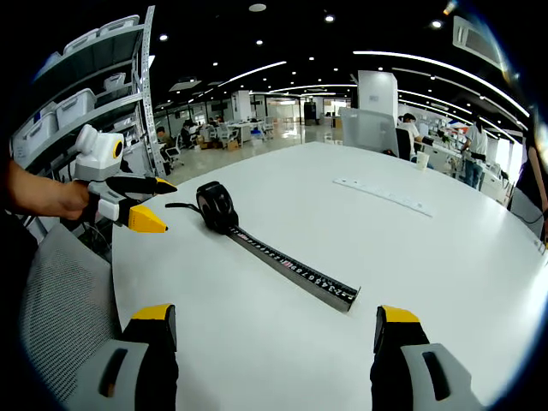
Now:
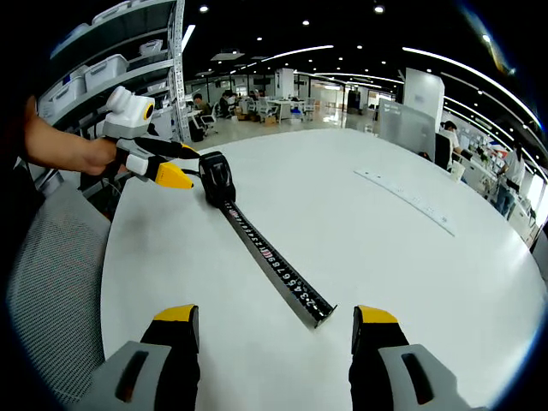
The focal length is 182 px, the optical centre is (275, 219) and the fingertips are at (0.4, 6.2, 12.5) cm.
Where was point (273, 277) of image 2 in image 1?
[300, 282]
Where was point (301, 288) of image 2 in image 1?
[327, 283]
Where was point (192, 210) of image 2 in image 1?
[199, 239]
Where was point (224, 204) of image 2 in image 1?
[230, 230]
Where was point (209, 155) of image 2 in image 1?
[208, 185]
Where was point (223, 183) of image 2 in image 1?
[226, 211]
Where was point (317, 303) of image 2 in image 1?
[344, 291]
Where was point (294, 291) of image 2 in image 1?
[323, 287]
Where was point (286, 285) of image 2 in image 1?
[314, 284]
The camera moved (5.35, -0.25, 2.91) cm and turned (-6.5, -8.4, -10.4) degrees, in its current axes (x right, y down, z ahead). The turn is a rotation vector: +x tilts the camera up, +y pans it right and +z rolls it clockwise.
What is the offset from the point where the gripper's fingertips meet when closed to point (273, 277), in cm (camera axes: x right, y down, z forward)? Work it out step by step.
Match in image 1: (300, 282)
Lens distortion: small
Without the rotation = (300, 282) rotated by (6.5, 8.4, 10.4) degrees = (316, 267)
Disparity in x = 316 - 273 = 43 px
Pixels from centre = 316 - 275 = 41 px
Depth = (focal length * move right - pixels from centre * move ahead) / disparity = (182 * 5.35 - 41 * 2.91) / 43 = (973.7 - 119.31) / 43 = 854.39 / 43 = 19.9 cm
Right of the camera: about -0.2 cm
Down from the camera: about 6.7 cm
From the fingertips = (right, down, depth) - fingertips = (-0.2, 6.7, 19.9) - (0.4, 6.2, 12.5) = (-0.6, 0.5, 7.4) cm
Would the fingertips close on that exact spot? no
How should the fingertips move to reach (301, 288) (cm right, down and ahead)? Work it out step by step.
Match in image 1: (327, 283)
Lens distortion: small
Without the rotation = (327, 283) rotated by (6.5, 8.4, 10.4) degrees = (344, 274)
Disparity in x = 344 - 301 = 43 px
Pixels from centre = 344 - 275 = 69 px
Depth = (focal length * move right - pixels from centre * move ahead) / disparity = (182 * 5.35 - 69 * 2.91) / 43 = (973.7 - 200.79) / 43 = 772.91 / 43 = 18.0 cm
Right of the camera: about 2.8 cm
Down from the camera: about 7.3 cm
From the fingertips = (right, down, depth) - fingertips = (2.8, 7.3, 18.0) - (0.4, 6.2, 12.5) = (2.4, 1.1, 5.5) cm
Would the fingertips close on that exact spot? no
